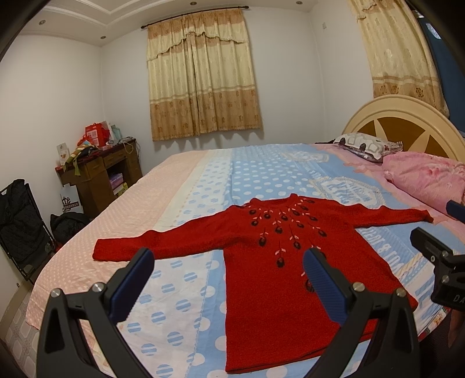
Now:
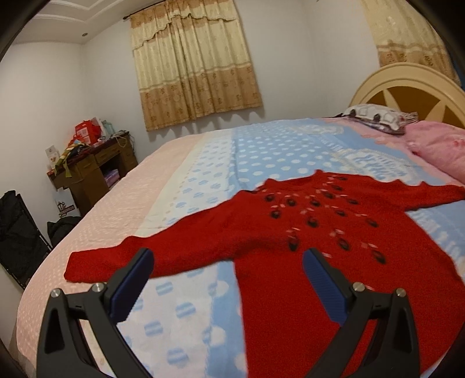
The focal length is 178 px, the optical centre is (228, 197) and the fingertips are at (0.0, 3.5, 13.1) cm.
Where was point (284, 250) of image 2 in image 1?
[256, 245]
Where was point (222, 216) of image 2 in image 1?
[217, 222]
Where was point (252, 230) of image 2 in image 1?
[237, 232]
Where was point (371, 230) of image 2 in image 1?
[320, 238]
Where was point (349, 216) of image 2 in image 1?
[306, 228]
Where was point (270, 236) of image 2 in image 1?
[248, 236]
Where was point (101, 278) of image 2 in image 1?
[127, 258]
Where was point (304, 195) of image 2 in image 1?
[278, 212]
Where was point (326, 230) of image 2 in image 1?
[287, 235]
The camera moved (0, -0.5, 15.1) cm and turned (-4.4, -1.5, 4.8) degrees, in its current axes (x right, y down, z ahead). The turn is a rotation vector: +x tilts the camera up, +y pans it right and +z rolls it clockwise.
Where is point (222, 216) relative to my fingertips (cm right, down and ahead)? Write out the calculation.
Same point in image 1: (217, 222)
Lens distortion: small
Corrected for the turn = (217, 222) rotated by (4.4, 1.5, -4.8) degrees = (223, 209)
Parallax in y = 209 - 216 = -7 px, too small to triangulate
Estimated depth ≈ 34.5 cm
Right of the camera = (x - centre x) * depth / focal length = (222 - 228) * 34.5 / 178 = -1.2 cm
Down from the camera = (y - centre y) * depth / focal length = (216 - 197) * 34.5 / 178 = 3.7 cm
Offset = (right, down, depth) - fingertips = (-1.2, 3.7, 34.5) - (0.0, 3.5, 13.1) = (-1.2, 0.2, 21.4) cm
Between the fingers? no
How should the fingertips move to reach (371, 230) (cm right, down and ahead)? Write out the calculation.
Same point in image 1: (320, 238)
Lens distortion: too large to triangulate
Estimated depth ≈ 21.5 cm
Right of the camera ≈ 23.0 cm
Down from the camera ≈ 5.3 cm
Offset = (right, down, depth) - fingertips = (23.0, 5.3, 21.5) - (0.0, 3.5, 13.1) = (23.0, 1.8, 8.4) cm
Between the fingers? no
